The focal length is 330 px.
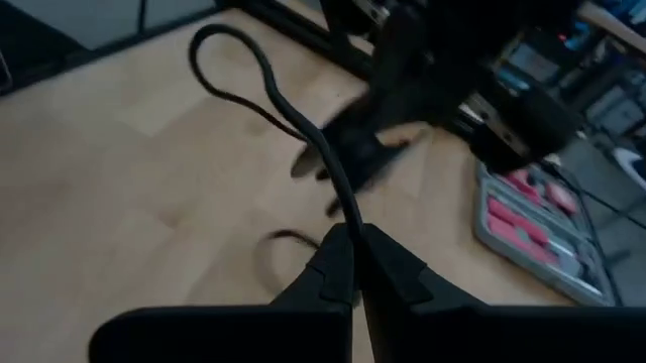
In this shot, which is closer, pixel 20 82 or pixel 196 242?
pixel 196 242

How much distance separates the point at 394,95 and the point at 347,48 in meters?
0.43

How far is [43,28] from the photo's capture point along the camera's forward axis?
0.34m

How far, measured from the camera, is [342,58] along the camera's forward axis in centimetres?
59.0

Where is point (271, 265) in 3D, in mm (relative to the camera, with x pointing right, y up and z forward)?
(-49, -74, 296)

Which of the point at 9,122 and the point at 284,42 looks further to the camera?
the point at 284,42

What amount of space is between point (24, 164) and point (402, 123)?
301 mm

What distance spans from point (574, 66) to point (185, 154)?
3.11 m

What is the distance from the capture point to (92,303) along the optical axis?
22.5 centimetres

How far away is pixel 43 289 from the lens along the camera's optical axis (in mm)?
219

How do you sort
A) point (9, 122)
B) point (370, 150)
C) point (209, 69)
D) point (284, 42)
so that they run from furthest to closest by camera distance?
point (284, 42) → point (209, 69) → point (9, 122) → point (370, 150)

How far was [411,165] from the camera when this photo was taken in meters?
0.49

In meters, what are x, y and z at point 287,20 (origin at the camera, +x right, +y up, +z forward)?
(-0.071, 0.299, 0.599)

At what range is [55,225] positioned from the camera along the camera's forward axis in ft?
0.81

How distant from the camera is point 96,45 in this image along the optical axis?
0.39 m

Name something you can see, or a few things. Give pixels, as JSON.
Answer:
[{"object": "cord", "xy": [344, 192]}]

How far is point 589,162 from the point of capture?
3104 mm

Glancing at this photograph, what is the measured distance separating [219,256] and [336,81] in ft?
1.25
